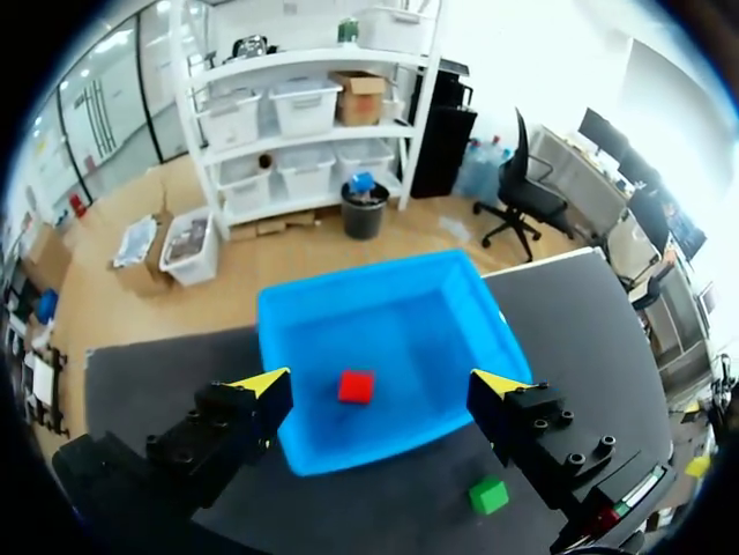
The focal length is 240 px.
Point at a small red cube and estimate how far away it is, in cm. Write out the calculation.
Location: (358, 384)
Opposite edges: (339, 385), (374, 389)
Size in pixels = sqrt((374 - 339)^2 + (389 - 385)^2) = 35 px
Actual size: about 3.2 cm
Distance from the camera = focal length * actual size / size in pixels = 240 * 3.2 / 35 = 21.9 cm
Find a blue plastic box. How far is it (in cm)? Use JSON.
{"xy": [419, 320], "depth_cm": 29.2}
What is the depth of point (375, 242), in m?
1.358
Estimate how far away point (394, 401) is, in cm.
23.5
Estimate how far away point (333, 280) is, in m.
0.230
